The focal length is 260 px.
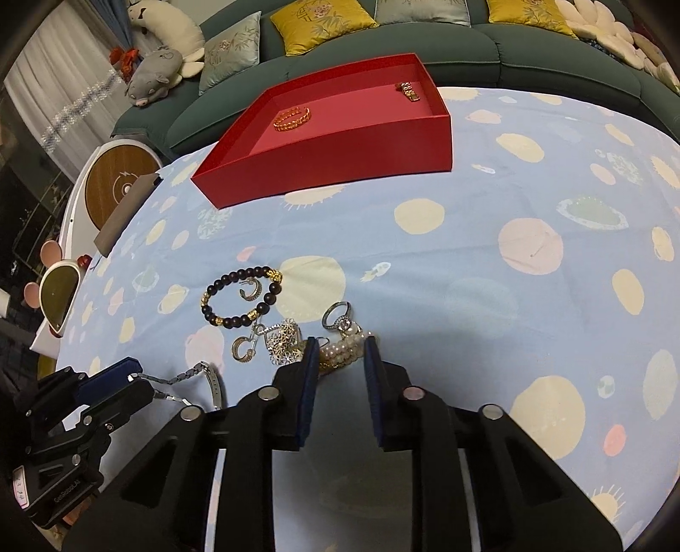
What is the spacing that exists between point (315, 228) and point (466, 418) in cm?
16.2

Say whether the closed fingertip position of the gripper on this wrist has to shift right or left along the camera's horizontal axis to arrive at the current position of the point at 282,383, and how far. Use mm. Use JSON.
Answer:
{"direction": "left", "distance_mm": 22}

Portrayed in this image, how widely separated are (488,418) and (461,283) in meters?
0.088

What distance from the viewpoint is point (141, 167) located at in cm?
88.2

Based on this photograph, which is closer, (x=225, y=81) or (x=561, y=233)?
(x=561, y=233)

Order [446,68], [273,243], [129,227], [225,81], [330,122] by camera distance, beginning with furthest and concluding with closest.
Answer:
[225,81]
[446,68]
[129,227]
[330,122]
[273,243]

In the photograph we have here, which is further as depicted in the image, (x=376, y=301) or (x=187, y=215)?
(x=187, y=215)

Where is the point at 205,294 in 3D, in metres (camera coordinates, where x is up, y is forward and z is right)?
(-0.015, 0.196, -0.111)

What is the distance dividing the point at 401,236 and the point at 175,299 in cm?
20.6

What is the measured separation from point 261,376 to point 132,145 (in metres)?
1.306

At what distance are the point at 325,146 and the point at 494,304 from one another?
158 mm

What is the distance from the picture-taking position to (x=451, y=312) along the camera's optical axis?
0.429ft

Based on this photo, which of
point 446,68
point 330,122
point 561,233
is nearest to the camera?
point 561,233

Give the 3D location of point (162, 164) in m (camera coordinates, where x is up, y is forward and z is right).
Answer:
(0.559, 1.008, -0.894)

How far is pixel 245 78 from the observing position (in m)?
0.795

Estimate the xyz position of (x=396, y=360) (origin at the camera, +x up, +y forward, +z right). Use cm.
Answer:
(-4.4, 12.8, 2.9)

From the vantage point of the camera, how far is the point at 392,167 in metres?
0.190

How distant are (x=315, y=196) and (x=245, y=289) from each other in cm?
9.6

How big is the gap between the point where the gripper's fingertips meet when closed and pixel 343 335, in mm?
14

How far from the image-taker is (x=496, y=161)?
0.573 ft

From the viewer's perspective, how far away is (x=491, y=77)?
1.797 ft

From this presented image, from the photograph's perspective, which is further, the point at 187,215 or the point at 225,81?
the point at 225,81

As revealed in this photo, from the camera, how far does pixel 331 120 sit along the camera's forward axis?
289 millimetres

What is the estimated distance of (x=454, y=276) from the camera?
0.141 meters

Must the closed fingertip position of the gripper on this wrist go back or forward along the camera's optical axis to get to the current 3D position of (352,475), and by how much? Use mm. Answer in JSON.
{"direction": "back", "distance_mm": 26}

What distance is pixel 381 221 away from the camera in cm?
17.8

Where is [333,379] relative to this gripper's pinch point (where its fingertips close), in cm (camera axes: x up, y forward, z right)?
(-2.0, 0.4, -0.5)
